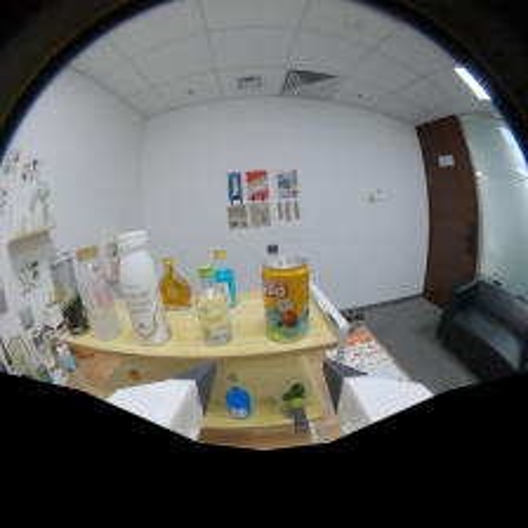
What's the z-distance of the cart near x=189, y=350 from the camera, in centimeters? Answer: 22.8 centimeters
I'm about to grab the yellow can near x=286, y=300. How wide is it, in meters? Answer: 0.047 meters
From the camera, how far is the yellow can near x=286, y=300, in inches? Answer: 8.6 inches
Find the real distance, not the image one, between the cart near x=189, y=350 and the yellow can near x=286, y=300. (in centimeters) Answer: 13.4 centimeters
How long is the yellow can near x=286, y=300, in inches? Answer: 3.9 inches
